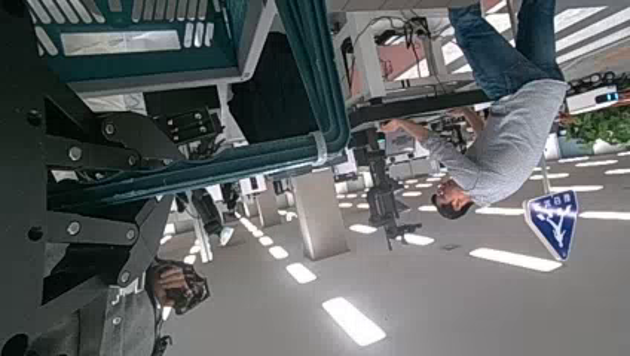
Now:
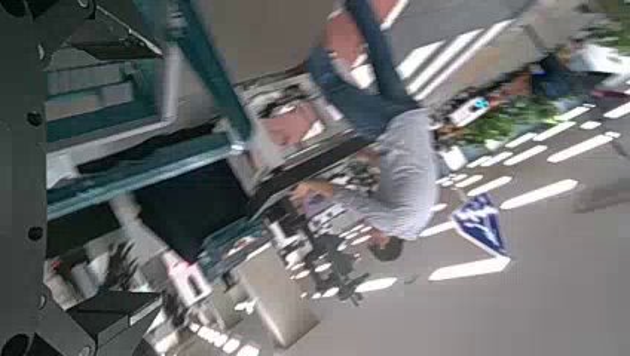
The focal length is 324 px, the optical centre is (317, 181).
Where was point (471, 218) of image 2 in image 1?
[546, 212]
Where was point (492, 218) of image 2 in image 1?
[567, 221]
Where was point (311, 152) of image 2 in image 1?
[412, 92]
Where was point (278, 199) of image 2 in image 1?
[366, 128]
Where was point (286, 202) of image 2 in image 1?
[371, 133]
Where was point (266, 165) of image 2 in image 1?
[367, 92]
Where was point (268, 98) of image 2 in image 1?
[388, 24]
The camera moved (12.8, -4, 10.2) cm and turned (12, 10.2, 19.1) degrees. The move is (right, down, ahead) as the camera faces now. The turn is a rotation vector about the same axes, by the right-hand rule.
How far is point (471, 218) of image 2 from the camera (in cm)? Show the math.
Match in image 1: (546, 212)
Lens distortion: small
With the camera's turn undone = (546, 212) rotated by (-12, -10.2, -19.1) degrees = (481, 212)
Disparity in x = 481 - 471 = 10 px
Pixels from centre = 481 - 317 = 164 px
Depth = (focal length · move right - pixels from centre · move ahead) / disparity = (324 · 12.8 - 164 · 10.2) / 10 = (4147.2 - 1672.8) / 10 = 2474.4 / 10 = 247.4 cm
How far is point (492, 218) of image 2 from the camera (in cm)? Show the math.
Match in image 1: (567, 221)
Lens distortion: small
With the camera's turn undone = (567, 221) rotated by (-12, -10.2, -19.1) degrees = (500, 214)
Disparity in x = 500 - 492 = 8 px, too small to triangulate
Depth ≈ 250.8 cm
